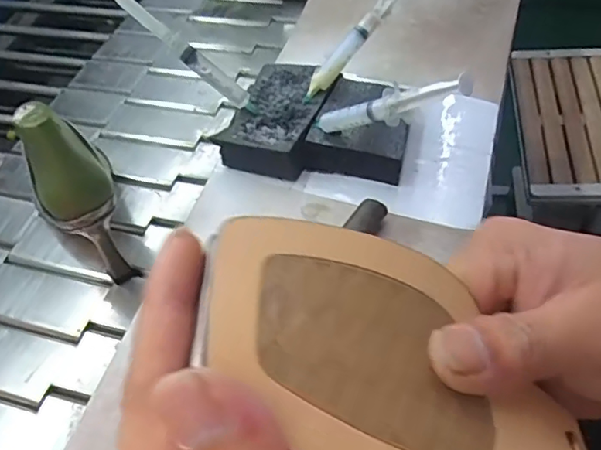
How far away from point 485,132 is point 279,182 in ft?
0.662

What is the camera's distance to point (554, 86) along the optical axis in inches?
39.11

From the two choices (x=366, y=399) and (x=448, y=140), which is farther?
(x=448, y=140)

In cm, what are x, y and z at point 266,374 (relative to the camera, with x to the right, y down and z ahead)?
(-0.9, 4.0, 14.5)

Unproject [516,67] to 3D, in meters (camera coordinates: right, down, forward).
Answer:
(0.397, -0.286, 1.029)

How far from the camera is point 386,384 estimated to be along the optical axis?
157 mm

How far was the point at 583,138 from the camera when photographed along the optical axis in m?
0.919

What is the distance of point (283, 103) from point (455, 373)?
41.2 centimetres

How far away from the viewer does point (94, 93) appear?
2.434ft

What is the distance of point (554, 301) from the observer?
18.2 cm

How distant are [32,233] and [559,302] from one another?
21.15 inches

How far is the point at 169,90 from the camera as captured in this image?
72.3 centimetres

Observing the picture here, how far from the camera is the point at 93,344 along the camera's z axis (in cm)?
48.5

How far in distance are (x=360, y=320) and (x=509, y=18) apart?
61.0 centimetres

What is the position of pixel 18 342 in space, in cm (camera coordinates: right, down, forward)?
(-25.2, 10.7, 49.7)

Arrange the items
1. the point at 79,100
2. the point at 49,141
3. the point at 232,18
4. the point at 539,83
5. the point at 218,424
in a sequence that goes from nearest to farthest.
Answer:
the point at 218,424 < the point at 49,141 < the point at 79,100 < the point at 232,18 < the point at 539,83

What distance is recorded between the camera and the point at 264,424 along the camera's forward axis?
0.413ft

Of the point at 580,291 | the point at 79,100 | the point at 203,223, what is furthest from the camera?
the point at 79,100

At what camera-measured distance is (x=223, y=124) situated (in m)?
0.668

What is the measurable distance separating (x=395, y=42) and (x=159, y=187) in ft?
1.006

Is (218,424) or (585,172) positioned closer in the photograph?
(218,424)

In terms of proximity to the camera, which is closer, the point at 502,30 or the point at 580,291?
the point at 580,291

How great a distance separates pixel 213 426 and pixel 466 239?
1.201 feet
